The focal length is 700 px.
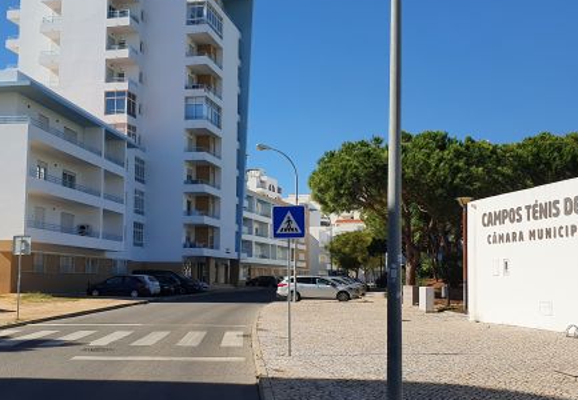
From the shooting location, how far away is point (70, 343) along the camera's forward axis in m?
15.9

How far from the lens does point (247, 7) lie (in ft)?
254

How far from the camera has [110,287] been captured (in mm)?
42565

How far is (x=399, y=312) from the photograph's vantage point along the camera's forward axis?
7552mm

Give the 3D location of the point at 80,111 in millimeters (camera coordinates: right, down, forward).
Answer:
(-14443, -6150, 48496)

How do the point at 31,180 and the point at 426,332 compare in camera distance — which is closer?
the point at 426,332

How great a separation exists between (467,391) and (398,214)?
2.98 meters

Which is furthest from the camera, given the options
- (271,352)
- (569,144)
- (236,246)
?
(236,246)

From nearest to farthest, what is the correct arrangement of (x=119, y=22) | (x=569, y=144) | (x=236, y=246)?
(x=569, y=144) < (x=119, y=22) < (x=236, y=246)

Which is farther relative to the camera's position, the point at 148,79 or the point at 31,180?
the point at 148,79

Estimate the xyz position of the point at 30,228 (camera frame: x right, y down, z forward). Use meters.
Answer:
(-15.17, 1.68, 40.78)

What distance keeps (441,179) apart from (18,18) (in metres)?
46.8

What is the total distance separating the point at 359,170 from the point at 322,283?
23.9ft

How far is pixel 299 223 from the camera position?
510 inches

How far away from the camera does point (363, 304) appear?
35.7 metres

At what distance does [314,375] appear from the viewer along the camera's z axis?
417 inches

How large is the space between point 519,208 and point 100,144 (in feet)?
126

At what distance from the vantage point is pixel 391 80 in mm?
7987

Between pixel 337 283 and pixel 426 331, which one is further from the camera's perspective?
pixel 337 283

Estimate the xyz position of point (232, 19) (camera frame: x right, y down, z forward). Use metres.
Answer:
(-6.20, -19.98, 77.63)

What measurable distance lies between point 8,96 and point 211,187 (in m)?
26.3

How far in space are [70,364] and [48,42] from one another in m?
57.7

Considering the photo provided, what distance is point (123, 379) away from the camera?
35.1 feet
